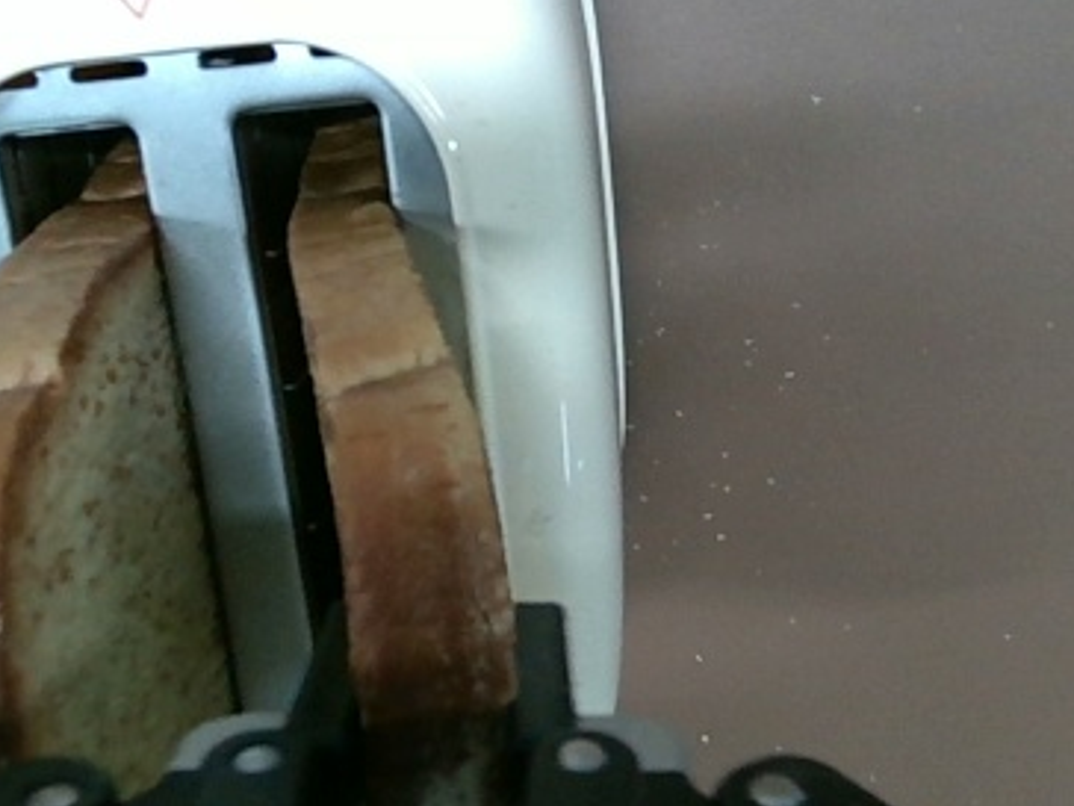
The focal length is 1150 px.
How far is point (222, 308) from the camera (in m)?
0.20
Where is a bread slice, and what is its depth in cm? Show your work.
Location: (411, 485)
Endpoints: (341, 535), (496, 513)
Span in the image = √((496 − 341)² + (535 − 513)²) = 157 px
True span ≈ 1.8 cm
Depth = focal length × true span / span in the image = 1150 × 1.8 / 157 = 13.2 cm
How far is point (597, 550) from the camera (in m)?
0.21
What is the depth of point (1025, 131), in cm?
33.8
